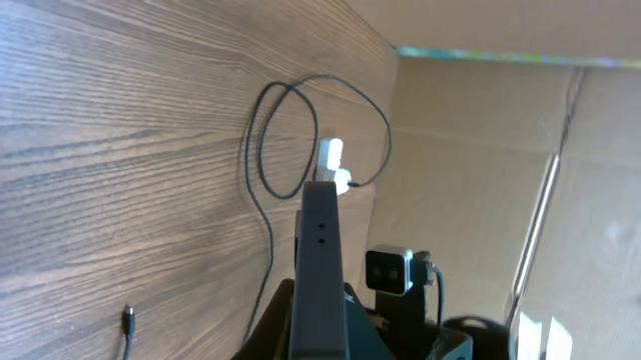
Q: Camera-to-spot at pixel (495, 198) range? A rough figure will do.
A: approximately 860 mm
Q: Estimate the distance from the camera to the spot at pixel (595, 169). A rough figure will do.
A: approximately 757 mm
Q: Is the spot at pixel (139, 234) or the spot at pixel (304, 239) the nearer one?
A: the spot at pixel (304, 239)
Q: Along the viewing direction, how far away is the spot at pixel (187, 105)? A rough figure will do.
A: approximately 358 mm
